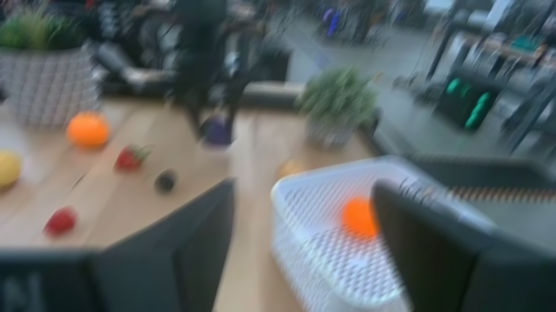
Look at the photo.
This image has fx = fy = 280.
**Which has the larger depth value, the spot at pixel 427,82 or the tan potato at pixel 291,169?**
The spot at pixel 427,82 is further away.

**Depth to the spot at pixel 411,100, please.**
Its depth is about 3.59m.

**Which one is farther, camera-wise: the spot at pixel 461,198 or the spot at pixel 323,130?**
The spot at pixel 461,198 is the farther one.

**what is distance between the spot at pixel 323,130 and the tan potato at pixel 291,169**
It comes to 0.14m.

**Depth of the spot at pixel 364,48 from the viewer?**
Maybe 4.92m.

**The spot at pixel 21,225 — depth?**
It's 0.31m away.

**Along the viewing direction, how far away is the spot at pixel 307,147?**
0.54m from the camera.

